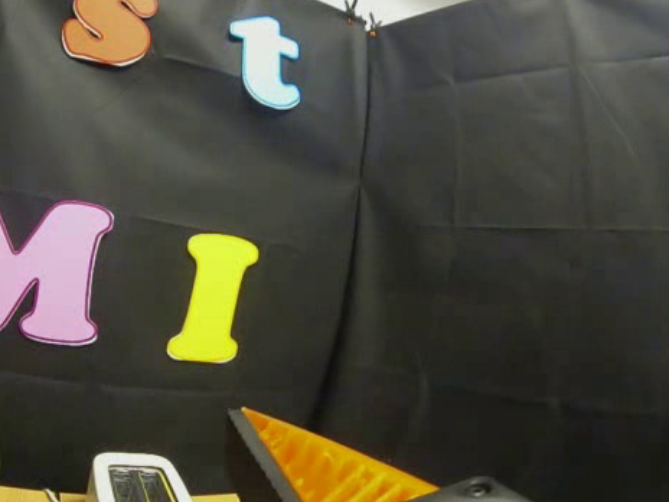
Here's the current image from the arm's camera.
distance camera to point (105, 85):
91 centimetres
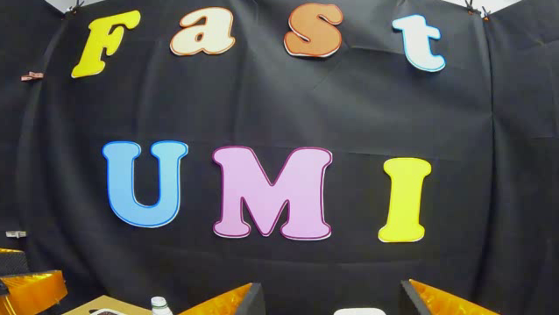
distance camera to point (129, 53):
97 centimetres
